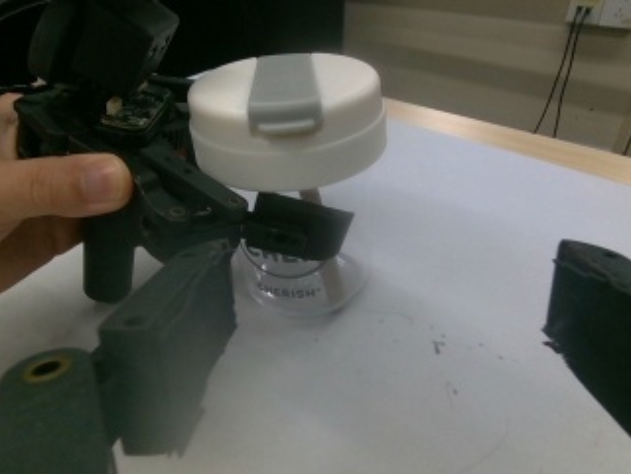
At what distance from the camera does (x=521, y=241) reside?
265mm

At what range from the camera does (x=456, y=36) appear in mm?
1339

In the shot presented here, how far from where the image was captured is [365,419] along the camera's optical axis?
17.8 centimetres

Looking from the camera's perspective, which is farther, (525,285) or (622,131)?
(622,131)

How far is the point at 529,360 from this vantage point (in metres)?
0.194

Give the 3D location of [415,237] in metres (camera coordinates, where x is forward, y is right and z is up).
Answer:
(0.274, 0.065, -0.001)

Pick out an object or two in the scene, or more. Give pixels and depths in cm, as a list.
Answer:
- lid (286, 117): 15.0 cm
- jar (294, 271): 20.2 cm

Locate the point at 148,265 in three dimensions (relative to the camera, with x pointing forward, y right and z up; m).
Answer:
(0.271, -0.101, -0.018)

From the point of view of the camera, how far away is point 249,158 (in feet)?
0.513

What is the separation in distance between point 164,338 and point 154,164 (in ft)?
0.356

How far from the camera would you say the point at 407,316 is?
22.2 cm

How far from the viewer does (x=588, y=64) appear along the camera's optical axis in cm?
116.0

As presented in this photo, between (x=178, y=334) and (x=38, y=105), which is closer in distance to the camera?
(x=178, y=334)

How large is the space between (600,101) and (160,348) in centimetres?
147.9

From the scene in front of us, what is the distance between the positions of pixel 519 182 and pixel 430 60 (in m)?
1.266

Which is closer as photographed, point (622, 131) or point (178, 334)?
point (178, 334)

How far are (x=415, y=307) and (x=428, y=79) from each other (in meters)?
1.418

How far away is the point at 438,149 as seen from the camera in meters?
0.374
